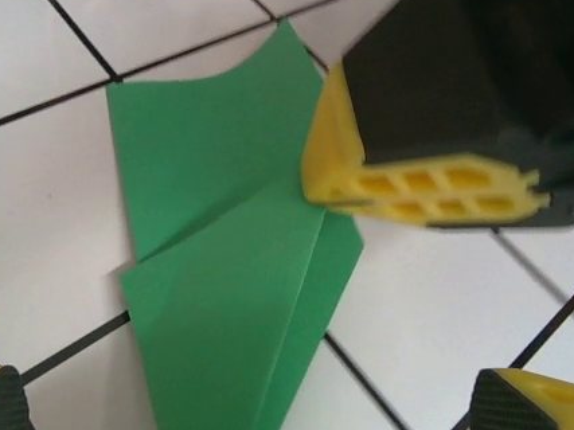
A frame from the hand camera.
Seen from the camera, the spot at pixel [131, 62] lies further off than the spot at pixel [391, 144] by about 4.6 inches.
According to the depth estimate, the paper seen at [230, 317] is 7.2 inches from the camera.
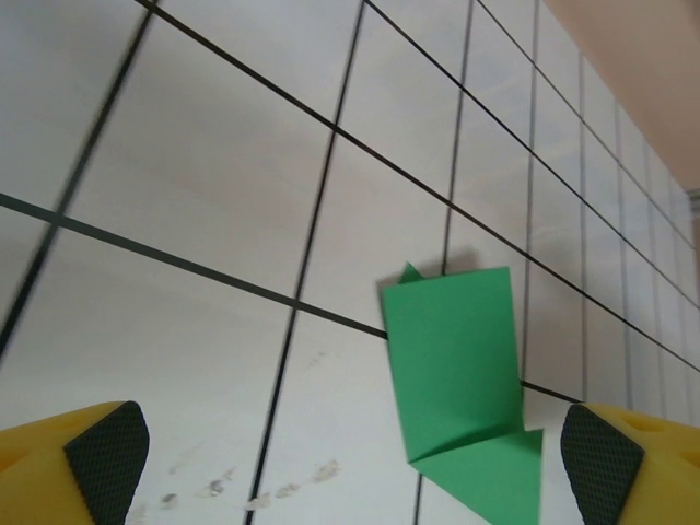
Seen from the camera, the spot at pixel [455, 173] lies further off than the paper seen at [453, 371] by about 1.6 inches.
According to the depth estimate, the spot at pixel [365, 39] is 10.4 inches from the camera.
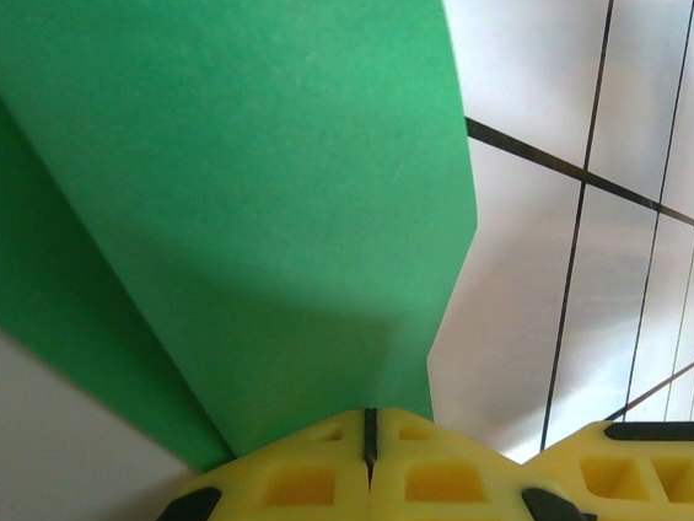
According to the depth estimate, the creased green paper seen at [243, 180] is 2.6 inches from the camera.
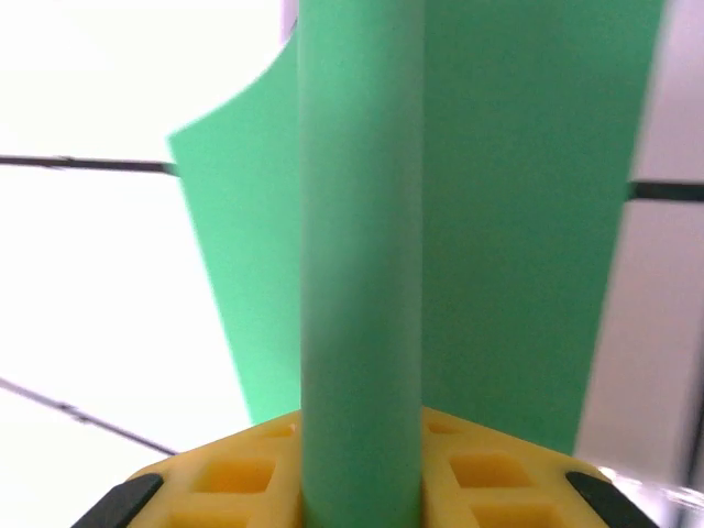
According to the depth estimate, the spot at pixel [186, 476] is 2.5 inches from the camera.
